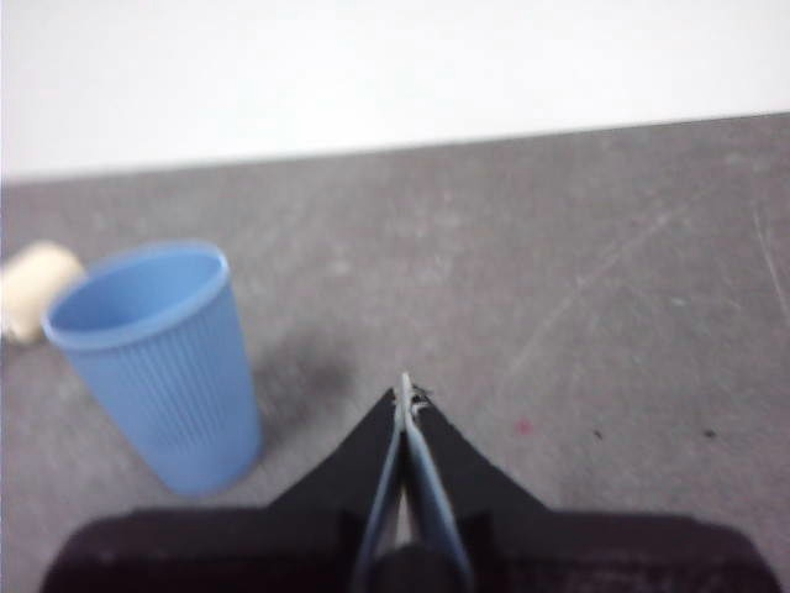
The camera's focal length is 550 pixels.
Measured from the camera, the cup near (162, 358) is 23.5 cm away.
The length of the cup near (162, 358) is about 12.3 cm.
